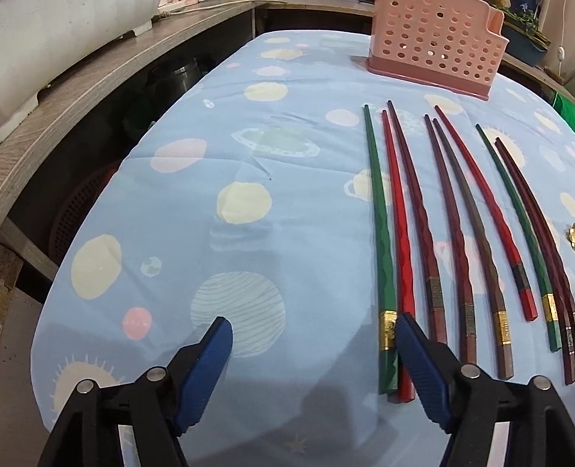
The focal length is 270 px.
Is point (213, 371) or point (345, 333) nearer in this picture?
point (213, 371)

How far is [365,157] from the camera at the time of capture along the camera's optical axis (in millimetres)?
193

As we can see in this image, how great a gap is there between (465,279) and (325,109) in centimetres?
19.0

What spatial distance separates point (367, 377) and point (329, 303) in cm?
4.1

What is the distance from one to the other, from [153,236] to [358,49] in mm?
416

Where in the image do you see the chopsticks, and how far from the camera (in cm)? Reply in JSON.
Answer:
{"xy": [459, 241], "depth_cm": 14.4}

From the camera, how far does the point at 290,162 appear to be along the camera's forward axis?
19.0 cm

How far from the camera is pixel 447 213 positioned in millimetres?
161

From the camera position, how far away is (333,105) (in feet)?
0.784

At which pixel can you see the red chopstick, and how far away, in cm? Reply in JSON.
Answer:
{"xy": [398, 241], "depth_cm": 14.9}

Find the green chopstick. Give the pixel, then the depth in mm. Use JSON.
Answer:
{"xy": [378, 232], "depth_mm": 153}

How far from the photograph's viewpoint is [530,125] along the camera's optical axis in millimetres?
251

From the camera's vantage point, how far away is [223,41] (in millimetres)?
565

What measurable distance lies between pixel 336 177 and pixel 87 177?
22.95 inches

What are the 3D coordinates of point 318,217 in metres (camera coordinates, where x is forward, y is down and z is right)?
(0.161, -0.010, 0.019)

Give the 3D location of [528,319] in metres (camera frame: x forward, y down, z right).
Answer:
(0.111, 0.052, 0.146)

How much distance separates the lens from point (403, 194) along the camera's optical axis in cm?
17.2

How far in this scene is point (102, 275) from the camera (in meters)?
0.143

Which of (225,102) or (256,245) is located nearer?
(256,245)
